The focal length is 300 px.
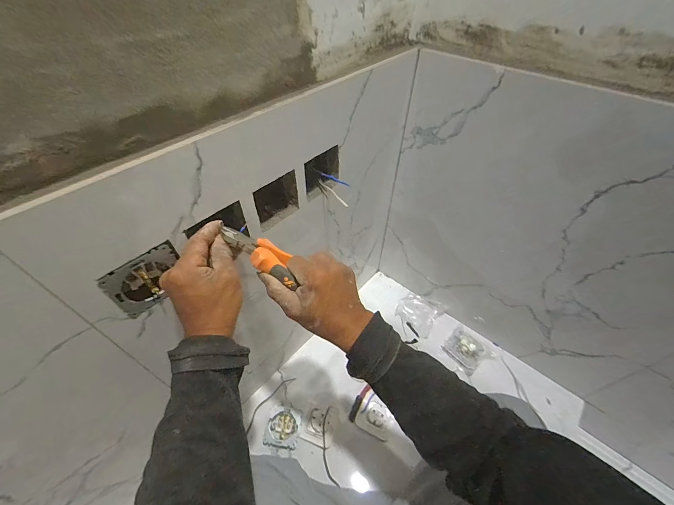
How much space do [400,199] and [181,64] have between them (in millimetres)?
543

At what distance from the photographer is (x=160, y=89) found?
258mm

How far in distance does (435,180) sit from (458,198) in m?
0.063

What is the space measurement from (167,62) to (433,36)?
0.435 metres

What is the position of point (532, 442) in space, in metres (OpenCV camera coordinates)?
(0.189, 0.184, 0.289)

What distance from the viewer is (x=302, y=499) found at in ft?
1.628

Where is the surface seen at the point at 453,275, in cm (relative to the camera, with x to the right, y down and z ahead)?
(29.4, 5.9, 75.0)

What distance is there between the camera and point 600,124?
407 millimetres

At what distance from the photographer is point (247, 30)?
29.0 centimetres

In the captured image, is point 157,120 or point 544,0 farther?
point 544,0

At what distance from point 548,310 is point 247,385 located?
66.1 cm

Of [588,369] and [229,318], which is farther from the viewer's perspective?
[588,369]

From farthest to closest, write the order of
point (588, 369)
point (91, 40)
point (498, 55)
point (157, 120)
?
point (588, 369) > point (498, 55) > point (157, 120) > point (91, 40)

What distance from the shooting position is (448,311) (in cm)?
84.1

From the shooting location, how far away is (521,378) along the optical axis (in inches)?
28.59

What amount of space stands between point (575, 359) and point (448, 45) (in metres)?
0.686

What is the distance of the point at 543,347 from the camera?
2.280 ft

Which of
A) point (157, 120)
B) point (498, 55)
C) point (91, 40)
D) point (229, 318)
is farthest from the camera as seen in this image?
point (498, 55)

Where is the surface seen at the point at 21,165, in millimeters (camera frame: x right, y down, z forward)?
(-229, -63, 216)

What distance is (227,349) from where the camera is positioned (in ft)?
1.046

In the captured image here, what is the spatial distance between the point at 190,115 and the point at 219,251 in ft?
0.463

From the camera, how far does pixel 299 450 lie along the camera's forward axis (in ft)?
2.065

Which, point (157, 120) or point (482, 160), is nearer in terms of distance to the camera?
point (157, 120)
